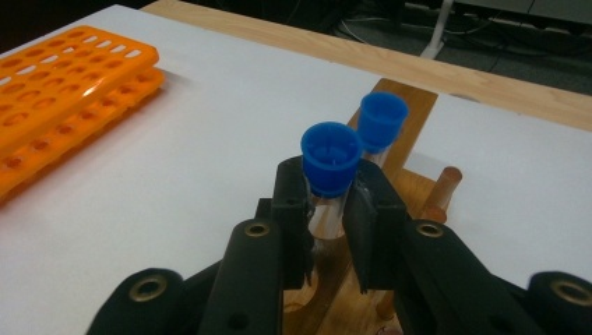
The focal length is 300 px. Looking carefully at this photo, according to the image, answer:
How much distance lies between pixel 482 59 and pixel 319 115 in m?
1.610

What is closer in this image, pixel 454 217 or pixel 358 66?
pixel 454 217

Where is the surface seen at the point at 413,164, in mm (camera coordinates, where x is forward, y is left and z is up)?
(252, -99, 2)

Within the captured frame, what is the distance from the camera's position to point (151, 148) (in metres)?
0.275

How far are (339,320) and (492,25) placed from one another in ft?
6.887

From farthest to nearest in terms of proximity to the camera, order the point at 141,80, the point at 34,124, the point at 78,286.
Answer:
the point at 141,80
the point at 34,124
the point at 78,286

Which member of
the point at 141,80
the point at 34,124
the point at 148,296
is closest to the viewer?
the point at 148,296

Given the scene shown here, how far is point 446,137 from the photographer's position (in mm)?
271

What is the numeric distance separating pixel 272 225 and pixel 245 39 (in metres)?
0.386

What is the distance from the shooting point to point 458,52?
156.4 centimetres

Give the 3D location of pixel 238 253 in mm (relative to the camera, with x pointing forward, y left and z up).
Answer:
(62, 12, -18)

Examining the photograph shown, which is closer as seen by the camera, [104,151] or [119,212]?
[119,212]

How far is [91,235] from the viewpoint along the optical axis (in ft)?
0.715

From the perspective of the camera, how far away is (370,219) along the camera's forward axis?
0.243 ft

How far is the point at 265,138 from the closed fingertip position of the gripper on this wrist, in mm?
172

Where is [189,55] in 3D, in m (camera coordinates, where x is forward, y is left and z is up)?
(0.382, 0.134, 0.141)

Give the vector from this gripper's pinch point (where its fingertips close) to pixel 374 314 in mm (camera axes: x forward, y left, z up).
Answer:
(51, -34, -73)

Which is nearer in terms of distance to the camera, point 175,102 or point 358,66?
point 175,102

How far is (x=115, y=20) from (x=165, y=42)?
12.8 cm

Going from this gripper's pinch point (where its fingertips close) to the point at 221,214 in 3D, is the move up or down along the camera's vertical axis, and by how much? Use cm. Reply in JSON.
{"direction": "down", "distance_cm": 2.9}

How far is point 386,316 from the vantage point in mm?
160

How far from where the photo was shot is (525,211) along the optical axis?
0.219 meters

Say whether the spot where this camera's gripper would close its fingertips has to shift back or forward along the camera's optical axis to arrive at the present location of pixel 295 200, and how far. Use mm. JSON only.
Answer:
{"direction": "back", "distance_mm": 37}

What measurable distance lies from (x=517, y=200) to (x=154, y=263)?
0.265 metres

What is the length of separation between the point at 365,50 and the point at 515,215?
285 mm

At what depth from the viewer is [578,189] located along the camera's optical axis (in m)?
0.230

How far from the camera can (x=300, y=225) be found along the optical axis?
74 mm
